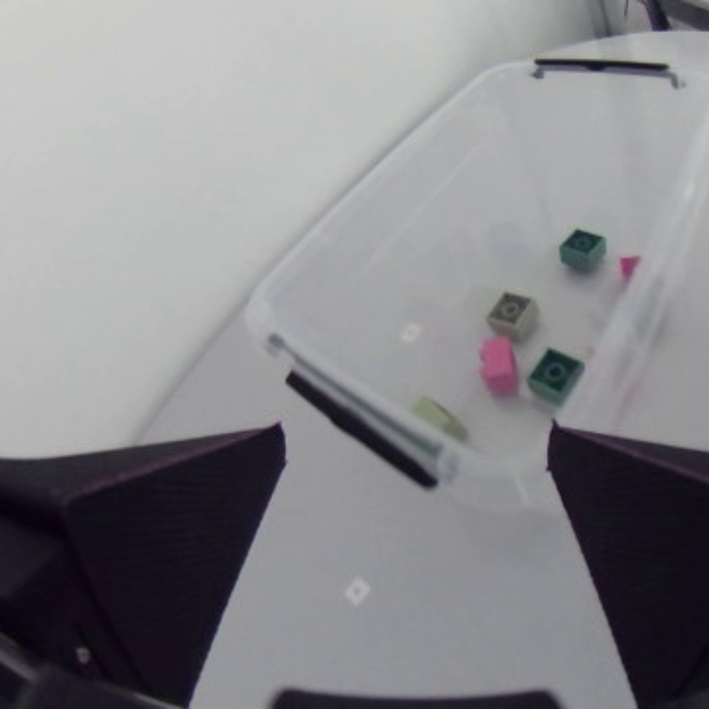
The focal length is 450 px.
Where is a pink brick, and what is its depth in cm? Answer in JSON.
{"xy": [501, 377], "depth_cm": 31.8}
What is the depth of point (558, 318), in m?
0.362
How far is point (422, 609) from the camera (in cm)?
25.8
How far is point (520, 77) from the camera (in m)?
0.308
